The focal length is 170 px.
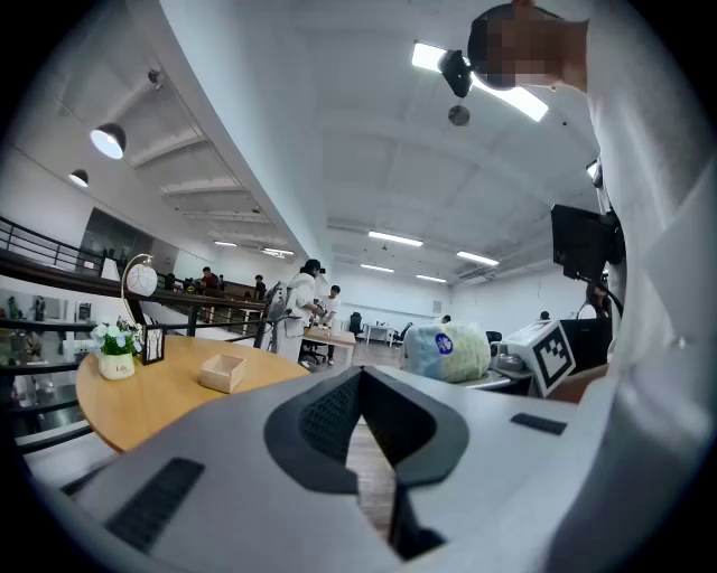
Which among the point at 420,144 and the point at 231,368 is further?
the point at 420,144

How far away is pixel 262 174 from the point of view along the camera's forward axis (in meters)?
1.305

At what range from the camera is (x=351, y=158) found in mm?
2450

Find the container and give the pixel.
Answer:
(222, 372)

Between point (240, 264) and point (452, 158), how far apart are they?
6805mm

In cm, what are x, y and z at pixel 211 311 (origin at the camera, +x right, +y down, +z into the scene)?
(-355.2, 60.2, 325.3)

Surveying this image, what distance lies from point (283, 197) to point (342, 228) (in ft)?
8.416

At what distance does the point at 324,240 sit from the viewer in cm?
431.7

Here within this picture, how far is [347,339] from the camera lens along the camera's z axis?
213.0cm

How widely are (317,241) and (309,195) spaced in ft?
4.035

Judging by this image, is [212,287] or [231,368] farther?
[212,287]

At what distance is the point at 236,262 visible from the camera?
538.8cm

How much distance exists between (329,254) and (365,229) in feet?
5.350

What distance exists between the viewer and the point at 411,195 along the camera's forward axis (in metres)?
3.094

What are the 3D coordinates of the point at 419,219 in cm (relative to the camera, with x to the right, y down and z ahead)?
(144.2, -162.2, 382.1)

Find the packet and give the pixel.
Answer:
(445, 350)

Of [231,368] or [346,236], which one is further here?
[346,236]

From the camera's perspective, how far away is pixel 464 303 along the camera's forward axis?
578.7 cm

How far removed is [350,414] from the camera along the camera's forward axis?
0.087m
